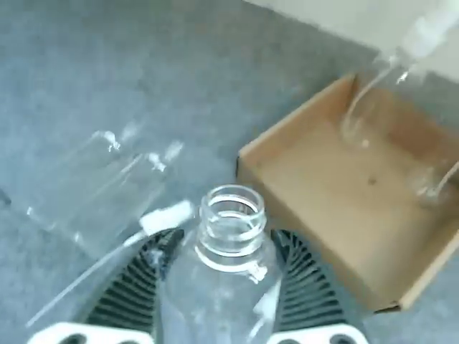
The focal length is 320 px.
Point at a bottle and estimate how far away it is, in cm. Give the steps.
Position in the image: (220, 283)
Edges: (171, 264), (277, 264)
Apparent span = 277 - 171 = 106 px
Actual span ≈ 3.6 cm
Depth = focal length * actual span / apparent span = 320 * 3.6 / 106 = 10.9 cm
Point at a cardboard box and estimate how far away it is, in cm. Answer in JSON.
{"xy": [345, 196], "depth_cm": 28.0}
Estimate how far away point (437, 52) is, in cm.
35.5
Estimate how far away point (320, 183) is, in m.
0.29
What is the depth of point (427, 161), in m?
0.30
